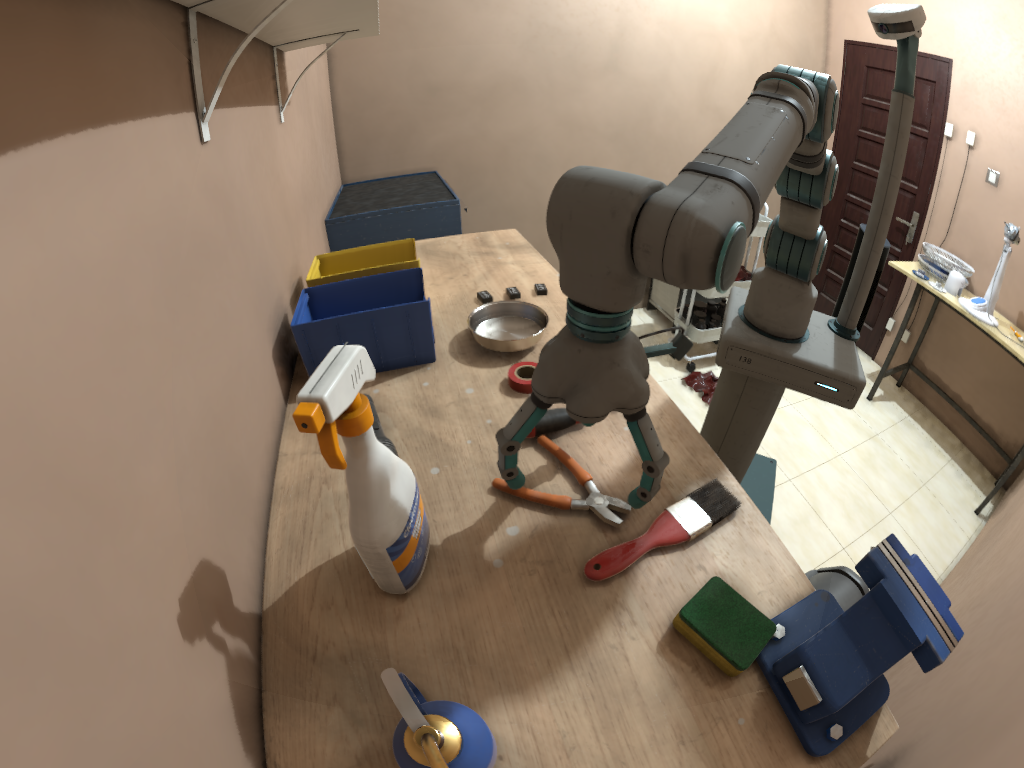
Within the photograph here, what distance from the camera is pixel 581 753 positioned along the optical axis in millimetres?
282

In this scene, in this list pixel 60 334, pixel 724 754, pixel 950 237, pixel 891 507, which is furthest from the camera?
pixel 950 237

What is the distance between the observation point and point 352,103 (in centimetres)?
159.3

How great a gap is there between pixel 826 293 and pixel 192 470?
3.589 meters

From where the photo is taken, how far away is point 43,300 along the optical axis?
151 millimetres

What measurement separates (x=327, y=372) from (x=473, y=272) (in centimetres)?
83.5

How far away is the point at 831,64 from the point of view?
6.023ft

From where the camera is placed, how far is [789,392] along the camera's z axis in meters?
2.038

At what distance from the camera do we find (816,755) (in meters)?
0.227

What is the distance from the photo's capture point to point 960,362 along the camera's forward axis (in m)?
1.583

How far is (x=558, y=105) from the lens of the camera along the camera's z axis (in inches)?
72.74

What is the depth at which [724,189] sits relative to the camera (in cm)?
26.1

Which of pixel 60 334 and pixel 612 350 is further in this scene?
pixel 612 350

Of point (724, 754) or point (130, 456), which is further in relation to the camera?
point (724, 754)

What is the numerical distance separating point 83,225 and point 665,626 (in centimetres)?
62.4

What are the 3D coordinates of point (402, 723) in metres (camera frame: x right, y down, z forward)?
(-0.083, 0.257, 0.250)

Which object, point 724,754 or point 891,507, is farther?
point 891,507

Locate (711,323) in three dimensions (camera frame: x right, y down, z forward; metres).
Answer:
(1.027, -0.311, 2.054)

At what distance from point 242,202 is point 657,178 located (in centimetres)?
229.0

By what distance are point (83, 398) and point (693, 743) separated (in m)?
0.563

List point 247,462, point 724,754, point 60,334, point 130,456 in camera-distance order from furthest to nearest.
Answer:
point 247,462 → point 724,754 → point 130,456 → point 60,334

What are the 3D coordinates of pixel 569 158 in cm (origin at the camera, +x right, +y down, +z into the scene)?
(30.0, -117.7, 203.7)

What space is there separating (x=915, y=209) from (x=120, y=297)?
3.294 meters
